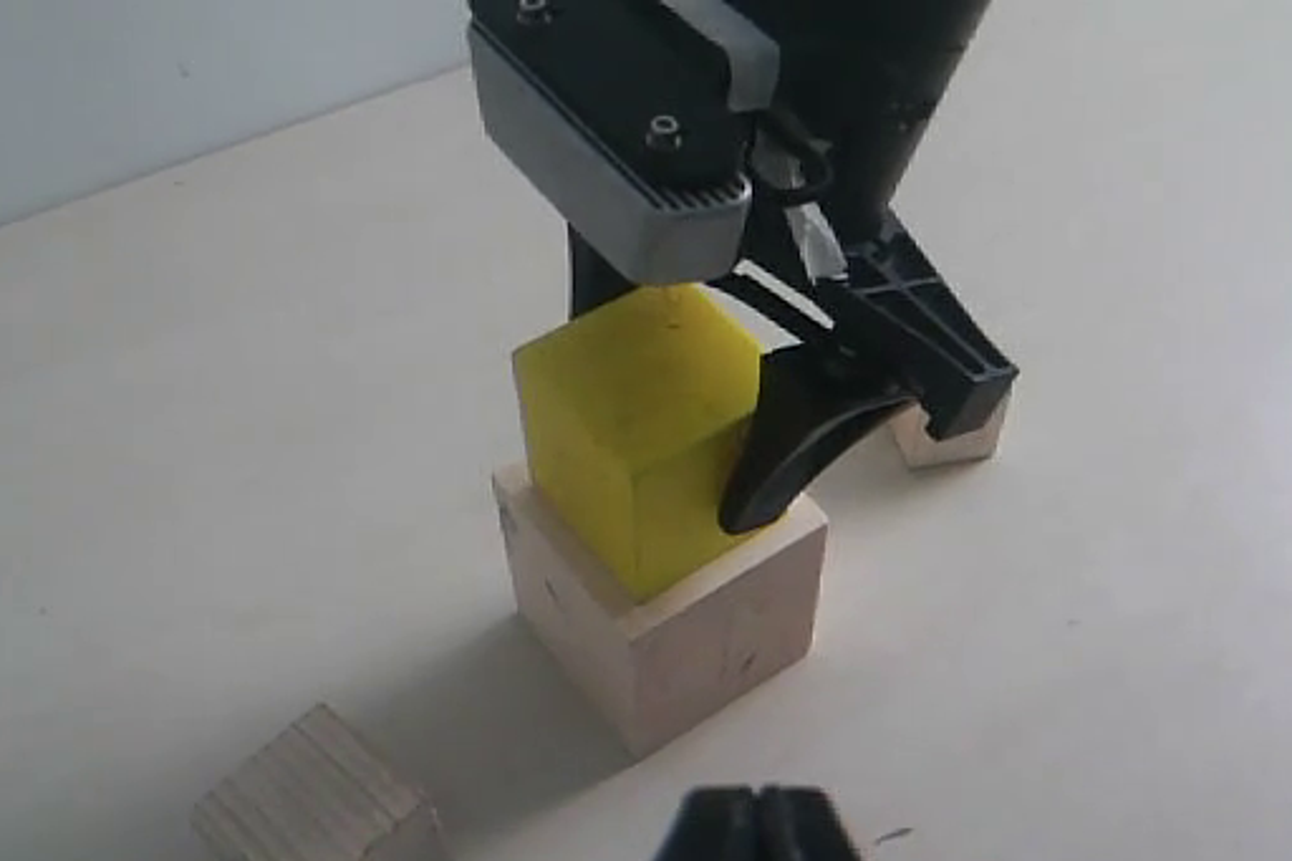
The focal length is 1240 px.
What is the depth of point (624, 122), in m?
0.27
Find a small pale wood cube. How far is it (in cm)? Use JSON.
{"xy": [336, 844], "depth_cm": 35.5}
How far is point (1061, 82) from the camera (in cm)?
68.8
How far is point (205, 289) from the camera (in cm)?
56.6
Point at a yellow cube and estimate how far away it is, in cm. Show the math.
Position in the image: (639, 392)
Edge pixels: (592, 310), (720, 554)
Apparent size = sqrt((720 - 592)^2 + (554 - 310)^2) = 276 px
Actual size ≈ 8.1 cm
Depth = focal length * actual size / apparent size = 1240 * 8.1 / 276 = 36.4 cm
